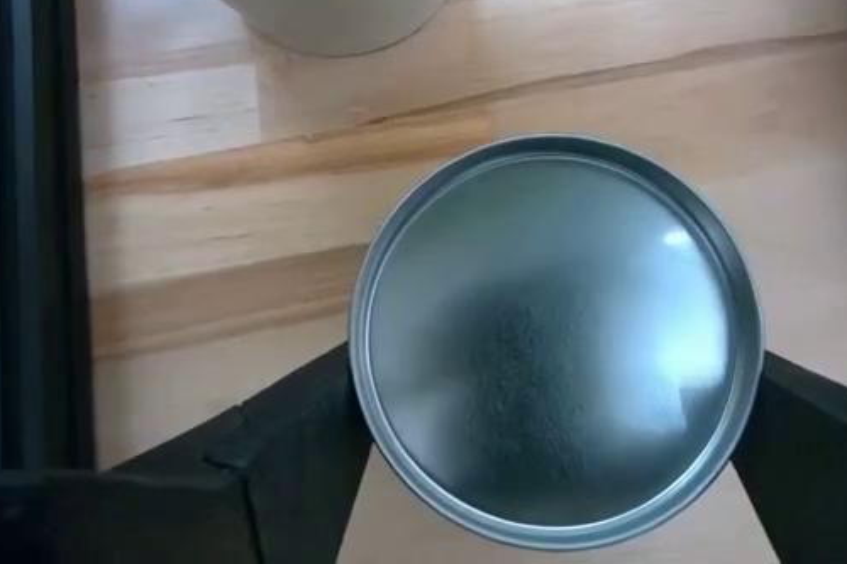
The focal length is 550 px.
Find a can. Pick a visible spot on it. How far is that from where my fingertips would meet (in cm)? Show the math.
Where the fingertips would meet: at (547, 360), depth ≈ 11.0 cm
Can: at (554, 339), depth ≈ 8.9 cm
Forward = object depth − fingertip depth = 8.9 − 11.0 = -2.1 cm
Right of the fingertips ≈ -0.1 cm
Down from the fingertips ≈ -0.7 cm
Total distance = √(forward² + right² + down²) = √((-2.1)² + (-0.1)² + (-0.7)²) = 2.2 cm
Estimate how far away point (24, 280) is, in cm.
17.4
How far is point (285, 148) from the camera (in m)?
0.20
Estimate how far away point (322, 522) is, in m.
0.08
